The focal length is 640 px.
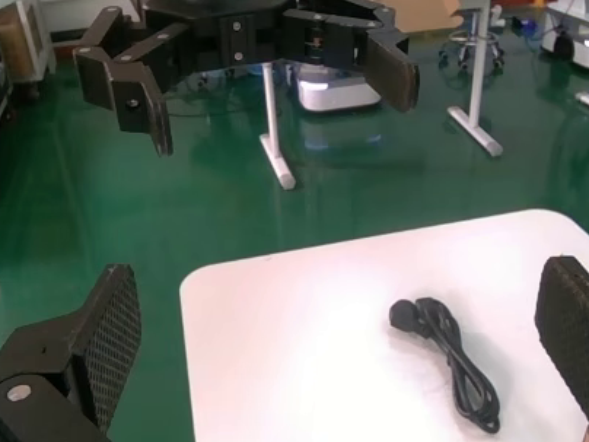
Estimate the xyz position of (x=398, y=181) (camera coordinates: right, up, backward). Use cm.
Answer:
(44.3, 16.5, -270.6)

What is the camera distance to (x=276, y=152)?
2.812 m

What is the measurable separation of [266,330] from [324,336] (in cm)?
7.2

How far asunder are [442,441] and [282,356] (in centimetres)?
20.8

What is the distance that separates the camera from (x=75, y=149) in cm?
315.5

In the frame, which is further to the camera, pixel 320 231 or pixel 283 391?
pixel 320 231

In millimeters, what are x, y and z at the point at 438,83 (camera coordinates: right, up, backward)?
(826, 784, -3680)

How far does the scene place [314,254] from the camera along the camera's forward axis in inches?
36.13

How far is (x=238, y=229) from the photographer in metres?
2.442

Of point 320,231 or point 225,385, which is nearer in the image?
point 225,385

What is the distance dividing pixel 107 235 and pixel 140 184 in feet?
1.352

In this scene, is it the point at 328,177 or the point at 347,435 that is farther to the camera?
the point at 328,177

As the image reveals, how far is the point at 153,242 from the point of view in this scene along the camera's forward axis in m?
2.390

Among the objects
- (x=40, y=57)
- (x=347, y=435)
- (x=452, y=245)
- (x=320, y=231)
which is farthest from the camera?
(x=40, y=57)

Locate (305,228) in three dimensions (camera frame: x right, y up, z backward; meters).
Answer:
(0.043, -0.030, -2.435)

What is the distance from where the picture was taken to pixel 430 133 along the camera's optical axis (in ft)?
10.222

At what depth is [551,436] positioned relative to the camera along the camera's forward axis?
621mm

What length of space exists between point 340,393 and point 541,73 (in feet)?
11.609

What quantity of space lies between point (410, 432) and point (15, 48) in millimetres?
3406

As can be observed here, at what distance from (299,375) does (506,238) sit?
40.4 centimetres

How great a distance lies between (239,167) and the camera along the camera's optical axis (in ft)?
9.509

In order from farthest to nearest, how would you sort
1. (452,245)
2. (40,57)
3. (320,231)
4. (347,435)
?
(40,57)
(320,231)
(452,245)
(347,435)

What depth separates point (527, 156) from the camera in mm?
2860
